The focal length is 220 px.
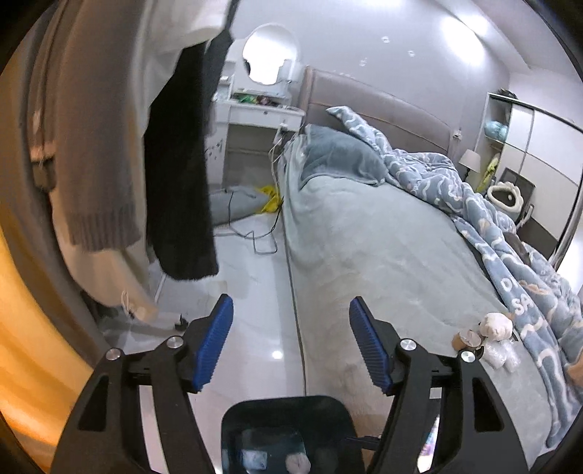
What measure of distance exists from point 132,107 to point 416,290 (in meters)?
0.52

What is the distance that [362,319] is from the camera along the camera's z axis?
9.4 centimetres

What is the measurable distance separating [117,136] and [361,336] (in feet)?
0.77

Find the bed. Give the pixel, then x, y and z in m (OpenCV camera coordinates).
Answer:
(364,233), at (0.183, -0.018, 0.526)

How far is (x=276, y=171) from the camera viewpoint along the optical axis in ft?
4.74

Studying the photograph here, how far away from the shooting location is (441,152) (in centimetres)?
163.3

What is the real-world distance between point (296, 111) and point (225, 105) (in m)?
0.47

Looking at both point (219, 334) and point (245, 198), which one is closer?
point (219, 334)

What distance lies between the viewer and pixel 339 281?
47.1 centimetres

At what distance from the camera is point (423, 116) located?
1511 millimetres

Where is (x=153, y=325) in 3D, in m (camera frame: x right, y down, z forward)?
(-0.463, 0.286, 0.625)

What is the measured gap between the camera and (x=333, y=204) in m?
0.68

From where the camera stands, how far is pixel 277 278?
95.7 centimetres

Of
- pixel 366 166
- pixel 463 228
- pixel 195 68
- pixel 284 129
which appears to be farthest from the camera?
pixel 284 129

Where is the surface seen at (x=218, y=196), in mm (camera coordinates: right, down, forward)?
(-423, -266, 1273)

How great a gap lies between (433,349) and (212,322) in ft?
1.06

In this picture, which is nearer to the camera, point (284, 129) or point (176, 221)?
point (176, 221)

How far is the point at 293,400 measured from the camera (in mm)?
306
